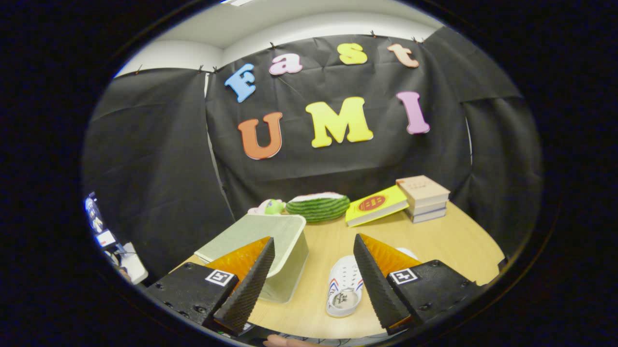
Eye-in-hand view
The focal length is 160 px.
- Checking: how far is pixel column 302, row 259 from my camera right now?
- Approx. 41.7 cm.
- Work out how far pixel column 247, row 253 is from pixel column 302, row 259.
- Approx. 39.0 cm.
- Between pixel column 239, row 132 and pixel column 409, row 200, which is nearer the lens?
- Pixel column 409, row 200.
